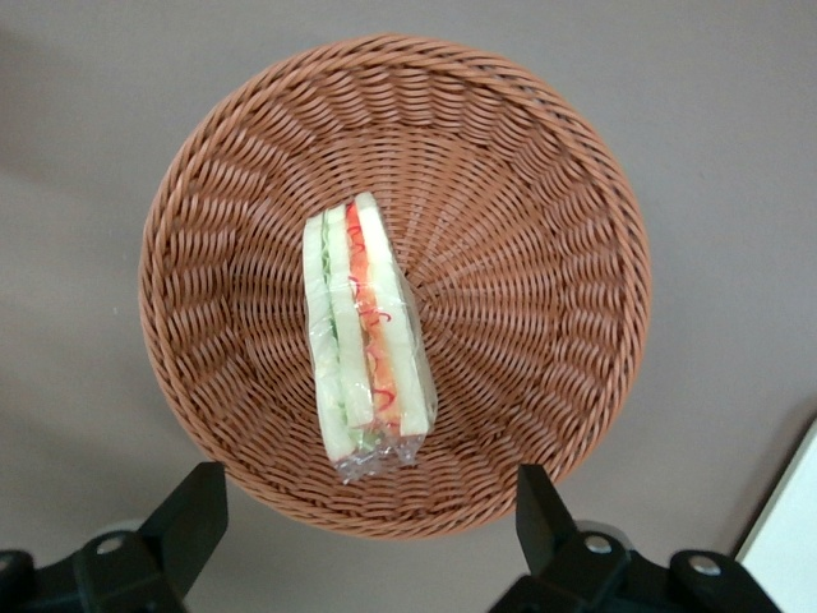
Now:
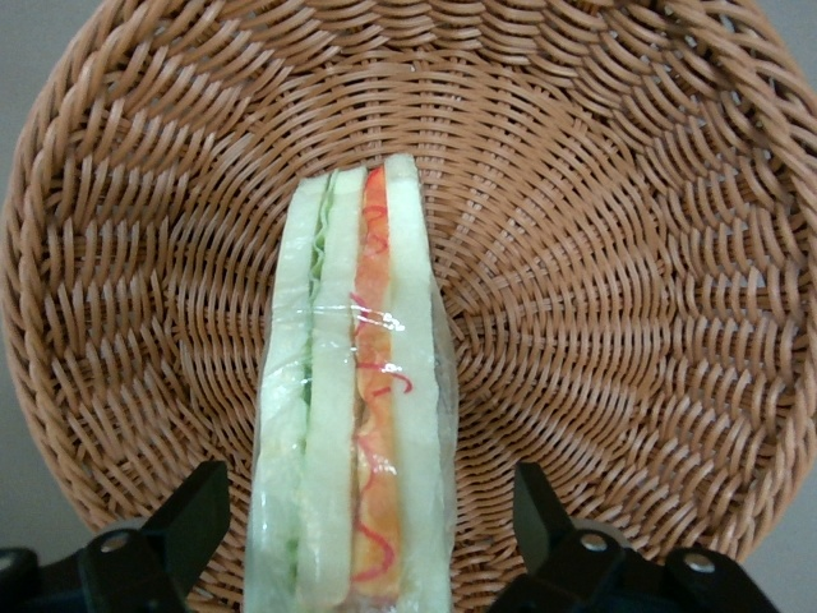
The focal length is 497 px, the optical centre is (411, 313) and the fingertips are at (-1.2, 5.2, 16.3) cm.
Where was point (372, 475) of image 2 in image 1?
[376, 364]
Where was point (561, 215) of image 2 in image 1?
[470, 209]
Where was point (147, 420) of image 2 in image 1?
[234, 393]
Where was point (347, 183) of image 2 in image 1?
[335, 216]
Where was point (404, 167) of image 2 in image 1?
[366, 200]
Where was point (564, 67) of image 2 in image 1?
[453, 122]
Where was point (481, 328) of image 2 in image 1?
[436, 290]
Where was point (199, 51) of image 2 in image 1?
[236, 157]
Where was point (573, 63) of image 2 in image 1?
[455, 119]
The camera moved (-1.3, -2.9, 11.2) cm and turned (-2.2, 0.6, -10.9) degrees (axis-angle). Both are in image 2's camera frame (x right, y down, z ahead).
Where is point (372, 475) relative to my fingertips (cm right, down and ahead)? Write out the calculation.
Same point in image 1: (376, 364)
Lens distortion: small
Without the rotation = (376, 364) rotated by (2.2, -0.6, 10.9) degrees = (364, 337)
Shift in y = 337 − 475 = -138 px
Pixels from centre = 337 − 313 = 24 px
Depth = (focal length × move down − pixels from centre × move ahead) ÷ shift = (497 × (-2.9) − 24 × 11.2) ÷ (-138) = (-1441.3 − 268.8) ÷ (-138) = -1710.1 ÷ (-138) = 12.4 cm
Right of the camera = (x − centre x) × depth ÷ focal length = (372 − 411) × 12.4 ÷ 497 = -1.0 cm
Down from the camera = (y − centre y) × depth ÷ focal length = (475 − 313) × 12.4 ÷ 497 = 4.0 cm
Offset = (right, down, depth) − fingertips = (-1.0, 4.0, 12.4) − (-1.2, 5.2, 16.3) = (0.2, -1.2, -3.9) cm
Would closing now pinch that exact spot? no
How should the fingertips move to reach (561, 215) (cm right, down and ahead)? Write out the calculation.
Same point in image 1: (470, 209)
Lens distortion: small
Without the rotation = (470, 209) rotated by (2.2, -0.6, 10.9) degrees = (486, 202)
Shift in x = 486 − 561 = -75 px
Pixels from centre = 486 − 411 = 75 px
Depth = (focal length × move right − pixels from centre × move ahead) ÷ shift = (497 × (-1.3) − 75 × 11.2) ÷ (-75) = (-646.1 − 840) ÷ (-75) = -1486.1 ÷ (-75) = 19.8 cm
Right of the camera = (x − centre x) × depth ÷ focal length = (561 − 411) × 19.8 ÷ 497 = 6.0 cm
Down from the camera = (y − centre y) × depth ÷ focal length = (215 − 313) × 19.8 ÷ 497 = -3.9 cm
Offset = (right, down, depth) − fingertips = (6.0, -3.9, 19.8) − (-1.2, 5.2, 16.3) = (7.2, -9.1, 3.5) cm
Would closing now pinch that exact spot? no
